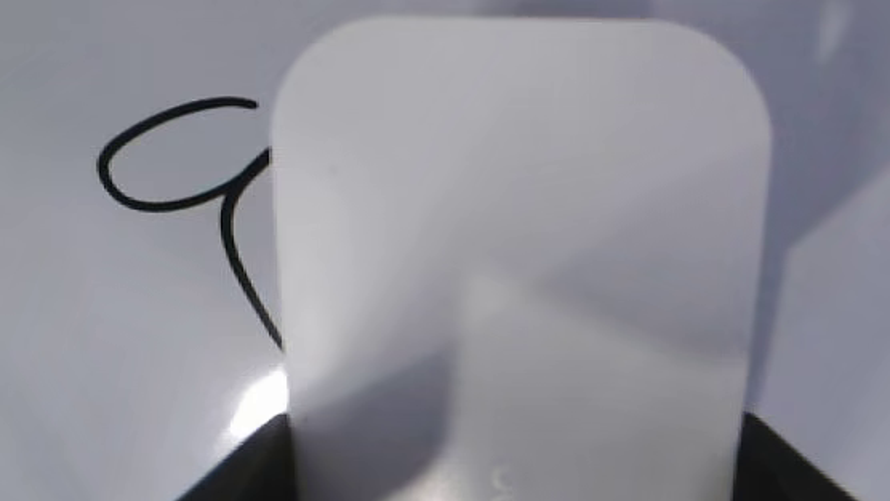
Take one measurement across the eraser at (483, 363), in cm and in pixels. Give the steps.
True size ≈ 6.0 cm
Endpoints: (285, 363), (745, 363)
Apparent size = 745 - 285 = 460 px
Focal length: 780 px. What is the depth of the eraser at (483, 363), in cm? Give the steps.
Distance from the camera = focal length · true size / apparent size = 780 · 6.0 / 460 = 10.2 cm
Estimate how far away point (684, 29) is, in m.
0.091
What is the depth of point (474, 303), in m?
0.100
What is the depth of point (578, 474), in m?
0.107
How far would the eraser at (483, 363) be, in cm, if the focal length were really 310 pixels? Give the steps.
Distance from the camera = focal length · true size / apparent size = 310 · 6.0 / 460 = 4.0 cm
